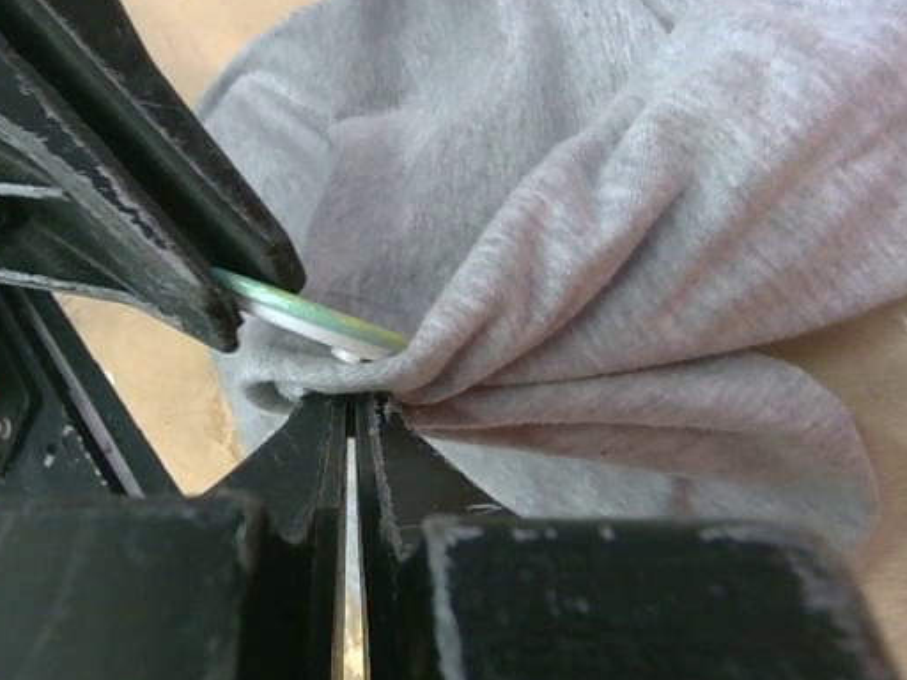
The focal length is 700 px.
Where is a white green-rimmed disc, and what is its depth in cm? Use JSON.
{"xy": [332, 328], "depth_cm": 11.8}
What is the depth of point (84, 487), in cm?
40.0
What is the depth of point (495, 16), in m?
0.24
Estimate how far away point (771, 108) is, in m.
0.14
